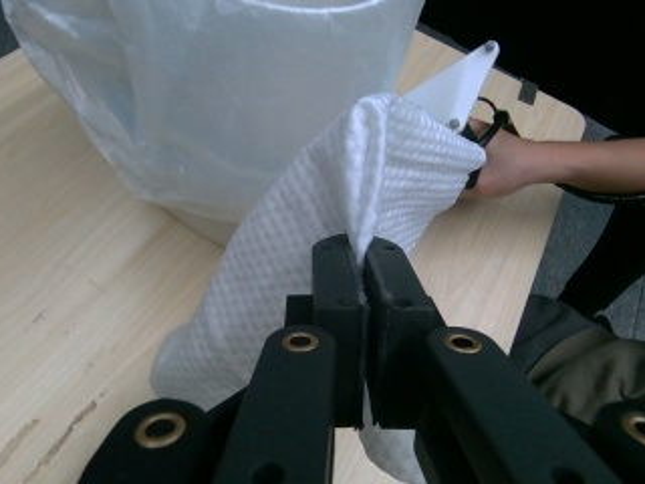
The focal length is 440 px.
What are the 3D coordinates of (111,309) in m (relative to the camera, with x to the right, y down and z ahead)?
(-0.170, 0.054, 0.348)

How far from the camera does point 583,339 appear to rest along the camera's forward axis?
0.522 metres

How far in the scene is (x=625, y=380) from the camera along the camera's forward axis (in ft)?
1.419

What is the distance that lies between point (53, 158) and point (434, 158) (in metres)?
0.393

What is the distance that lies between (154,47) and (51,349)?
24.6 centimetres

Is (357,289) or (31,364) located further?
(31,364)

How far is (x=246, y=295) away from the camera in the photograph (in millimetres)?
162

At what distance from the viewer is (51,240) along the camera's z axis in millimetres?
368

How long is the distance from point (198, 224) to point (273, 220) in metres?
0.245

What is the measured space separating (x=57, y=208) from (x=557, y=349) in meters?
0.542

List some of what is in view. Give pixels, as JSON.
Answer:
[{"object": "white paper towel", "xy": [311, 232]}, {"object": "clear plastic bag", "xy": [220, 91]}]

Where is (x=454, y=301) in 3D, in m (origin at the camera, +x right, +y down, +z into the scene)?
(0.123, 0.055, 0.409)

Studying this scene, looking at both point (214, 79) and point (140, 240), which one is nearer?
point (214, 79)

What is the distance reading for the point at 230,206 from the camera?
28.1 cm

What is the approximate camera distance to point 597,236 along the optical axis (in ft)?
4.611

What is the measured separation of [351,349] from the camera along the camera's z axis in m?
0.081

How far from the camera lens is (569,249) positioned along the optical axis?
136.2 centimetres

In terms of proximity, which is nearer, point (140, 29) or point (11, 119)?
point (140, 29)
